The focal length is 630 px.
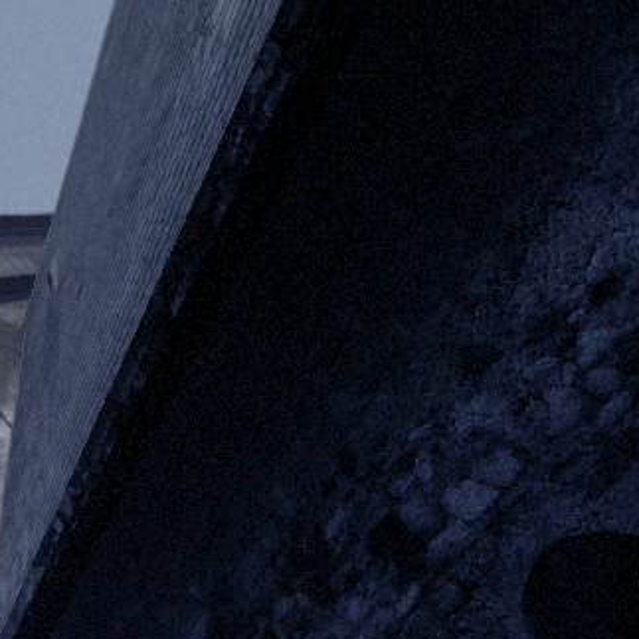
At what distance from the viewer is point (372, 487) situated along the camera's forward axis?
9.67 feet

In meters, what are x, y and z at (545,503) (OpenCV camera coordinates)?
(0.88, 0.73, 2.54)

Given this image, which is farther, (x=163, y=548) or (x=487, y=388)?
(x=163, y=548)

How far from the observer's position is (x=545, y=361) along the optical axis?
8.05ft

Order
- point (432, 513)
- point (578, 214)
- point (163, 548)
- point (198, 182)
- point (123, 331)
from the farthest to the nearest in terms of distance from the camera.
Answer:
point (123, 331), point (163, 548), point (198, 182), point (432, 513), point (578, 214)

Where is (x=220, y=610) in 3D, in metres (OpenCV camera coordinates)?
(-0.60, 1.76, 3.66)

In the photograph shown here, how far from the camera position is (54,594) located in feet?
13.0

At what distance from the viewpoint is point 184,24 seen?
457 centimetres

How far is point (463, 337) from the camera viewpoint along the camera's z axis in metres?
2.60

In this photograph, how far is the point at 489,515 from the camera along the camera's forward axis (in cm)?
266

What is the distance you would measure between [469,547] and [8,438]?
329 inches

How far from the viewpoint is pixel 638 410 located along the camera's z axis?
7.59ft

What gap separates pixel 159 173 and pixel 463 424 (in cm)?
269

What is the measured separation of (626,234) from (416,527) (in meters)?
1.49

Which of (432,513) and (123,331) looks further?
(123,331)

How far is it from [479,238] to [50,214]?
489 inches

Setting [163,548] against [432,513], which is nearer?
[432,513]

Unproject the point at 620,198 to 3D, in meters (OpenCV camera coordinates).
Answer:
(0.99, -0.39, 2.25)

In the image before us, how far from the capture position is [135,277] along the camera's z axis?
13.6ft

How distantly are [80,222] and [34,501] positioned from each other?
3.26 m

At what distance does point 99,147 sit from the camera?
7.20 m

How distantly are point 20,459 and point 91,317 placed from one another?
3.29 metres

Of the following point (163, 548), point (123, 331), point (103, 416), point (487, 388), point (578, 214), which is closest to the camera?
point (578, 214)
